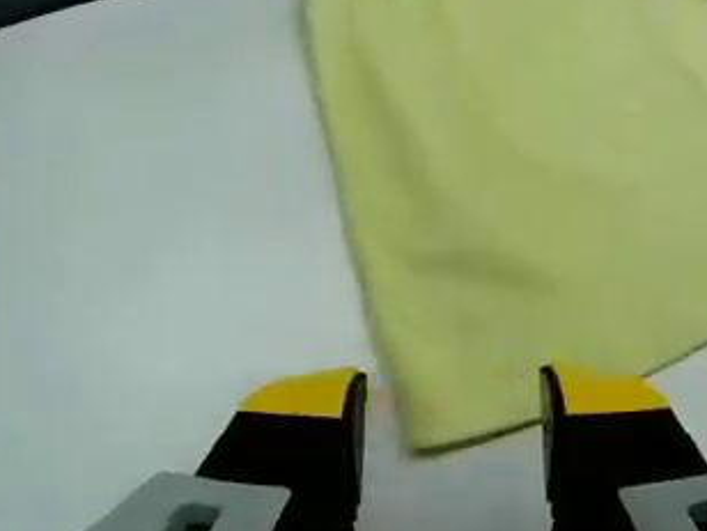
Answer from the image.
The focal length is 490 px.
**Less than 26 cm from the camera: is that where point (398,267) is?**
Yes.

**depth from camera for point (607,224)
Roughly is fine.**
18 cm.

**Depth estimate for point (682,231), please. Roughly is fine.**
18 cm.

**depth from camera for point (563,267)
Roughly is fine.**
17 cm.

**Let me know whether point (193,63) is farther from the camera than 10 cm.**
Yes.

